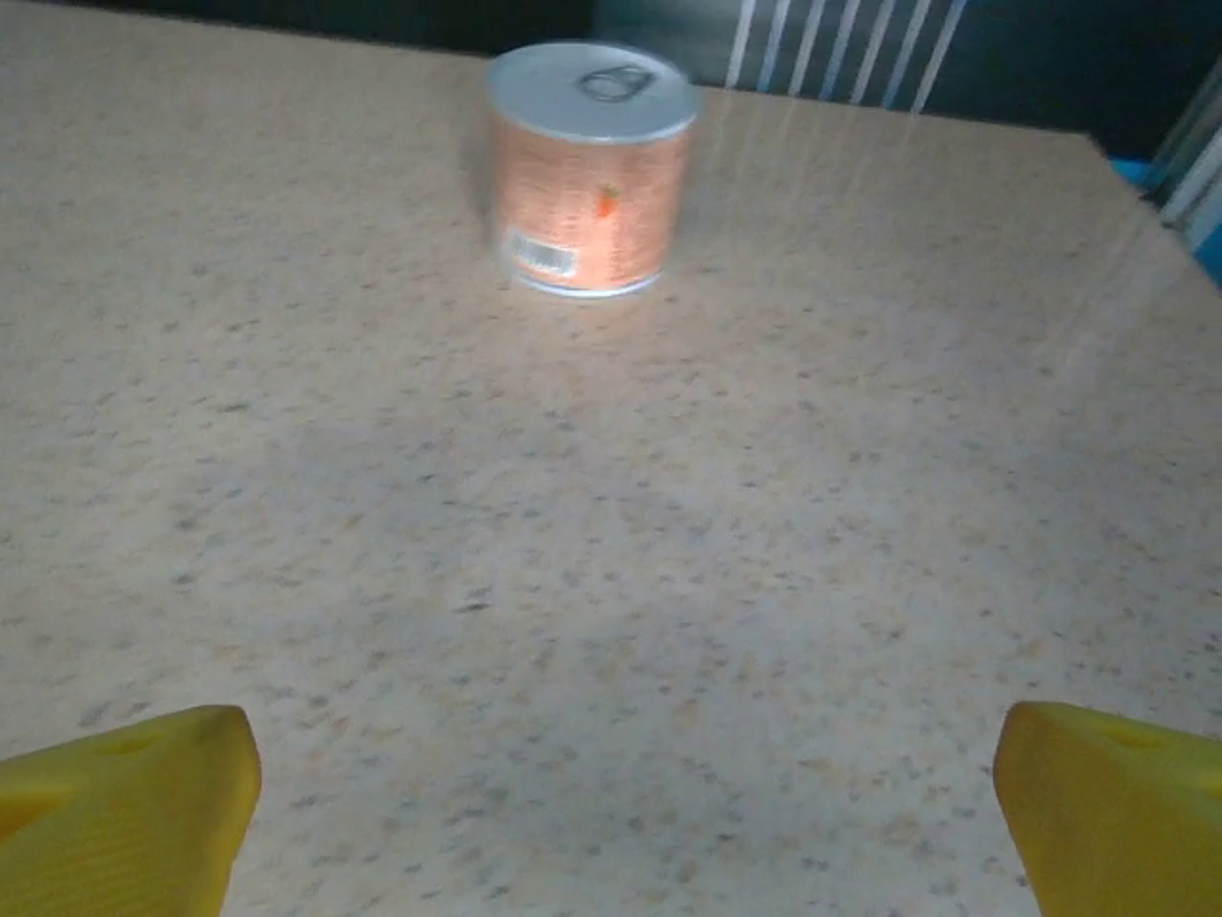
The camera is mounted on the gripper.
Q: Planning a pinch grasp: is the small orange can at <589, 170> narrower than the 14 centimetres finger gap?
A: Yes
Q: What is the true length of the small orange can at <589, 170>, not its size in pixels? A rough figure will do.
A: 10 centimetres, roughly.
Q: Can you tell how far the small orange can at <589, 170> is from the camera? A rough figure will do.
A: Approximately 25 centimetres.
